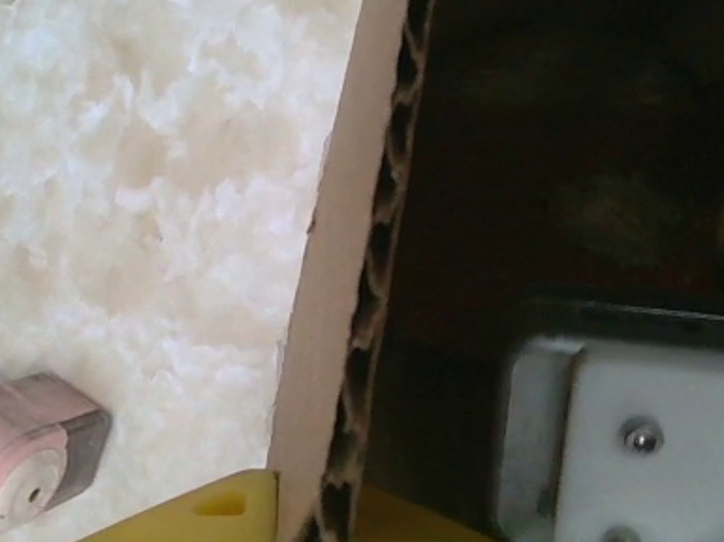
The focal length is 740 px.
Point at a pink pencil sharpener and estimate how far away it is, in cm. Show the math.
Position in the image: (6, 450)
Edge pixels: (12, 382), (12, 527)
Span in pixels = 527 - 382 = 145 px
Actual span ~ 7.9 cm
Distance = focal length * actual span / span in pixels = 740 * 7.9 / 145 = 40.3 cm
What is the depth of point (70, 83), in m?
0.440
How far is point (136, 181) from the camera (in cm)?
42.2
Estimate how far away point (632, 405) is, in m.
0.107
